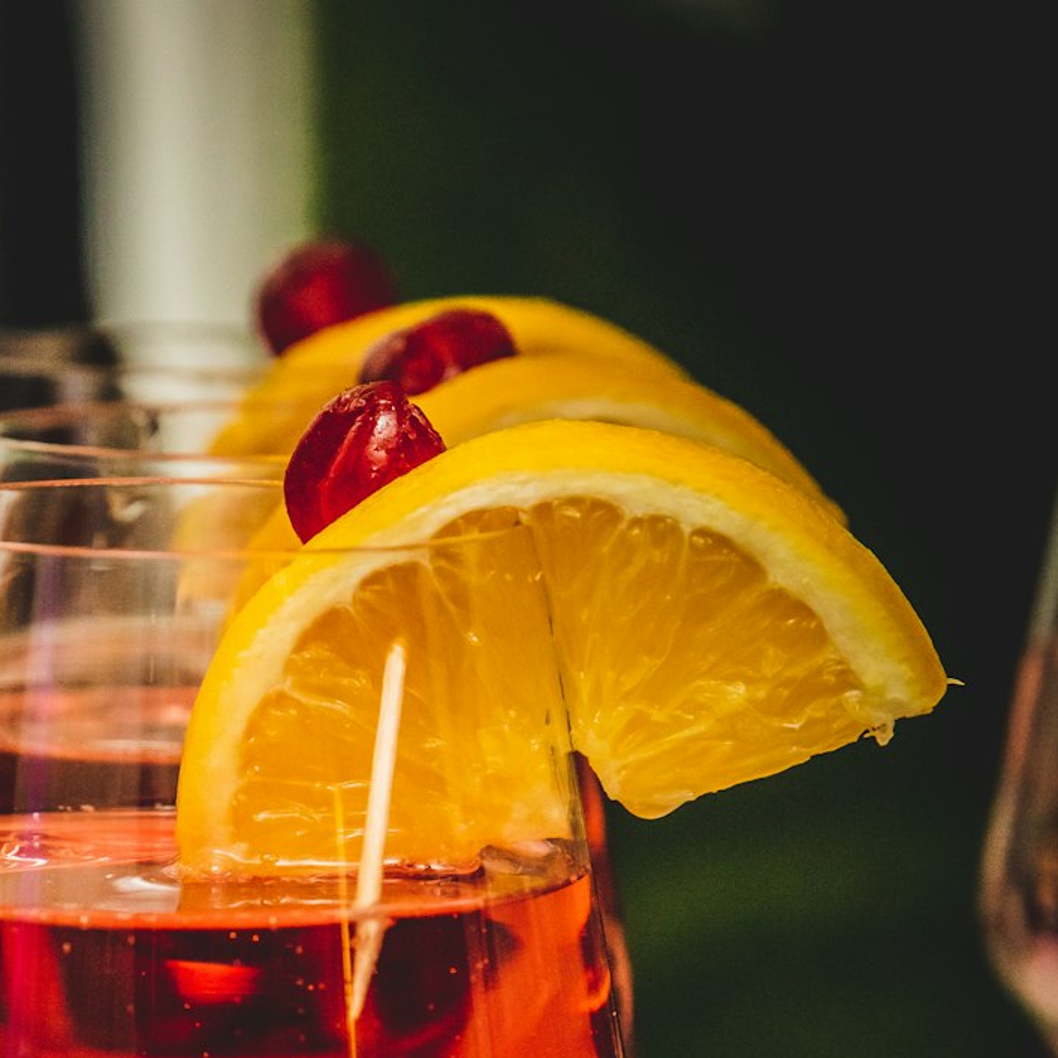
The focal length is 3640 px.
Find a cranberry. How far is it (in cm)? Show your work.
Pixel: (355, 454)
Edge pixels: (288, 508), (415, 404)
Apparent size = √((415 − 288)² + (508 − 404)²) = 164 px
Physical size ≈ 1.6 cm
Depth = focal length × physical size ÷ apparent size = 3640 × 1.6 ÷ 164 = 35.5 cm
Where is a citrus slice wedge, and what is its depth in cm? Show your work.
Pixel: (632, 642)
Edge pixels: (189, 726), (891, 581)
Apparent size = √((891 − 189)² + (726 − 581)²) = 717 px
Physical size ≈ 7.1 cm
Depth = focal length × physical size ÷ apparent size = 3640 × 7.1 ÷ 717 = 36.0 cm
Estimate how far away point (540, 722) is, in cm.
36.1
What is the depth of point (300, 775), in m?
0.345
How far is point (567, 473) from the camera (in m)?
0.355
